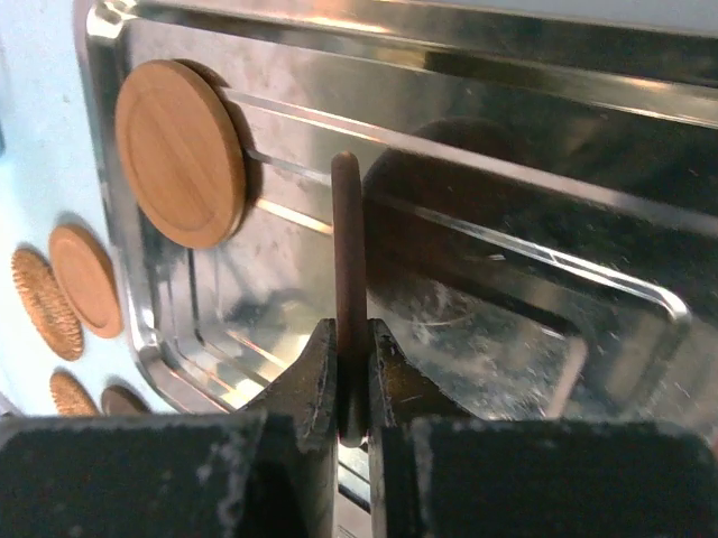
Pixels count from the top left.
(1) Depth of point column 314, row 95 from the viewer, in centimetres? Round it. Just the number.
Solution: 18
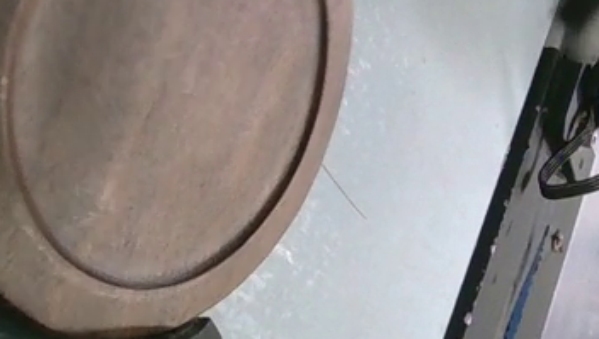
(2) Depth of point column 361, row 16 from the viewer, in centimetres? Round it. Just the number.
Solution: 19
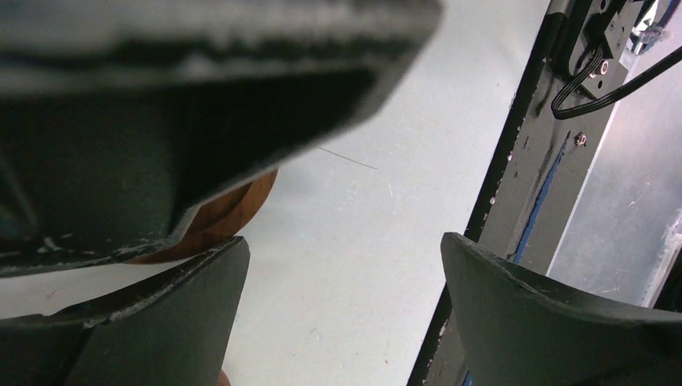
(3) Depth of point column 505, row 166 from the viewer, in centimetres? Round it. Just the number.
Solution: 24
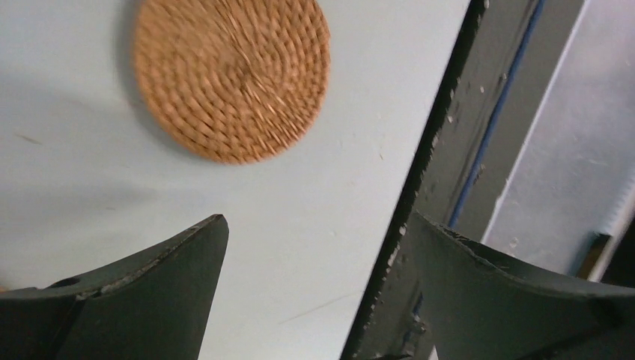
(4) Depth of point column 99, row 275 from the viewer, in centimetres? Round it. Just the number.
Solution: 8
